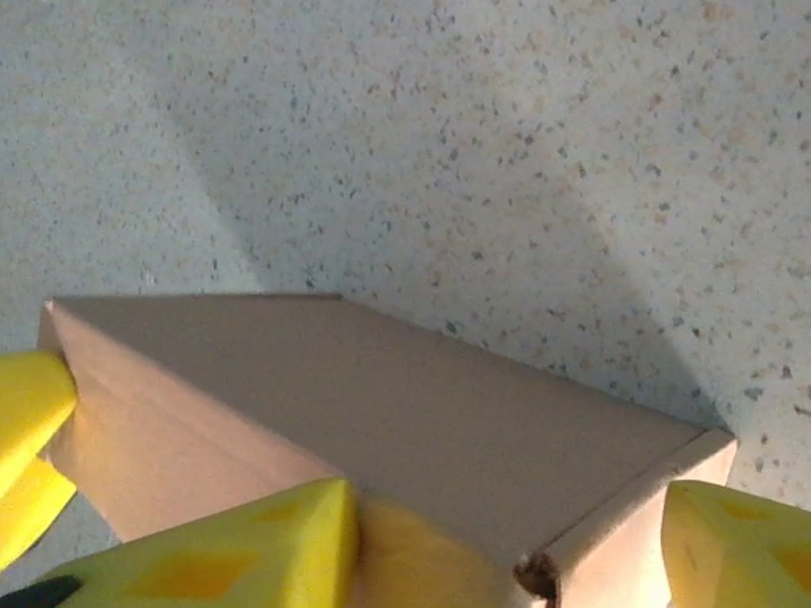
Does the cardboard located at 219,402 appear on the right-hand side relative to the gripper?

nope

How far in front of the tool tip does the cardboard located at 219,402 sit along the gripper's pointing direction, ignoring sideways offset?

Approximately 2.1 centimetres.

